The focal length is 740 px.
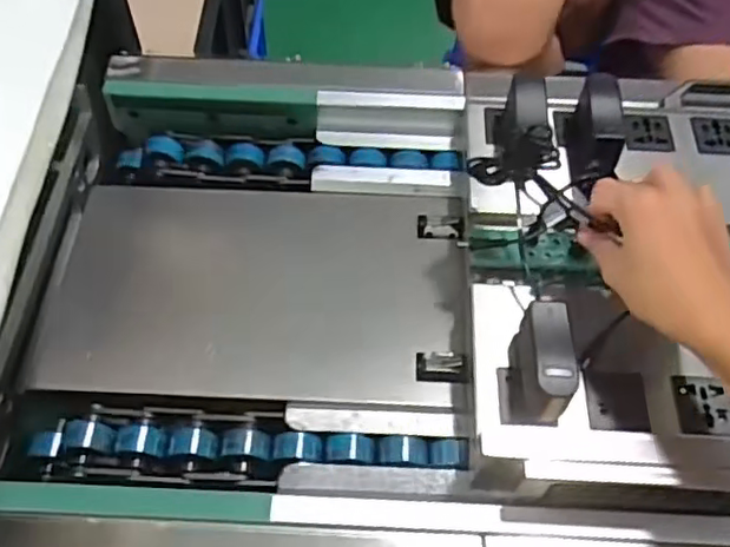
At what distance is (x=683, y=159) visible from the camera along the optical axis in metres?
0.62

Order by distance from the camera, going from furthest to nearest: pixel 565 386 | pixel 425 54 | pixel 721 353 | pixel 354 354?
pixel 425 54
pixel 354 354
pixel 565 386
pixel 721 353

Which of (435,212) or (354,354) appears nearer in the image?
(354,354)

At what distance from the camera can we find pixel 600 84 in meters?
0.58

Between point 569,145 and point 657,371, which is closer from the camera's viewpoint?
point 657,371

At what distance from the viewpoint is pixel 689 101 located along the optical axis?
2.147 feet

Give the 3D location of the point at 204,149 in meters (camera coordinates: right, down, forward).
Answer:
(-0.145, -0.112, 0.667)

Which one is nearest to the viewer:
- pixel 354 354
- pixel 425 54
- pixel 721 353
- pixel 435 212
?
pixel 721 353

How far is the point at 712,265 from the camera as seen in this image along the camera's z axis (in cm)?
44.2

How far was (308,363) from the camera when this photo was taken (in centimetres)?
56.3

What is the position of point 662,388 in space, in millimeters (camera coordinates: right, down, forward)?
(202, 78, 503)

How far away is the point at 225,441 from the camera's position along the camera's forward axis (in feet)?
1.75

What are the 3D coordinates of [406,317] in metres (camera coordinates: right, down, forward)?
(0.033, 0.035, 0.582)

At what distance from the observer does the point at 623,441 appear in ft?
1.59

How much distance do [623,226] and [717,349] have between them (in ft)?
0.34

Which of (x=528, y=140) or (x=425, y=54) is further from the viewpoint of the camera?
(x=425, y=54)

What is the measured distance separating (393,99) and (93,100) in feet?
0.90

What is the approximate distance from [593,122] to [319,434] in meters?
0.32

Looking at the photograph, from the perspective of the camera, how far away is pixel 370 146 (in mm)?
672

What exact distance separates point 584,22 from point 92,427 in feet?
2.49

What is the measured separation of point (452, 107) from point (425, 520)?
36.1 centimetres

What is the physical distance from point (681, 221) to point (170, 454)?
37.7 centimetres

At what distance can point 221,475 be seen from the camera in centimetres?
52.2
